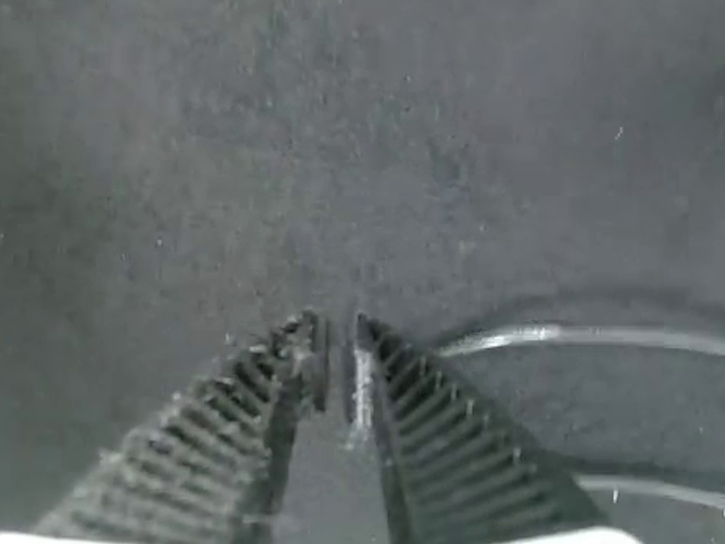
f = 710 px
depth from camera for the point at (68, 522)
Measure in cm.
Looks like 8.5 cm.

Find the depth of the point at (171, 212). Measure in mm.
Close to 215 mm.

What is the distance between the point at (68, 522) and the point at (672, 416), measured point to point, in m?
Approximately 0.207 m.

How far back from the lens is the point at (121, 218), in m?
Close to 0.217 m.

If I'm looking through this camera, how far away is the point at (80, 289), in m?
It's roughly 0.228 m from the lens.

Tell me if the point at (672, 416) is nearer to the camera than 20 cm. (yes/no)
No

